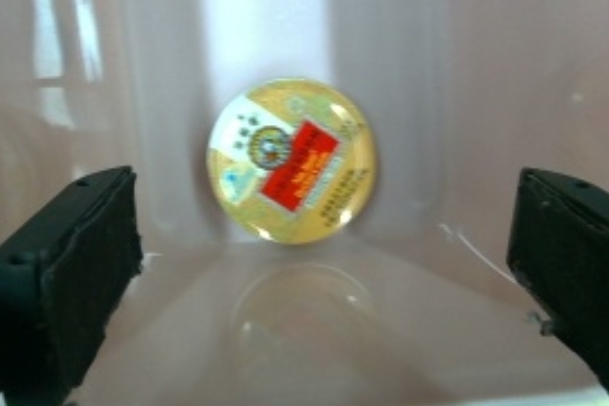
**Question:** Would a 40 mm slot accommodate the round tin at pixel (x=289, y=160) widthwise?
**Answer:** No

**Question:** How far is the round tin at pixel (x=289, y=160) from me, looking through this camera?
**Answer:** About 203 mm

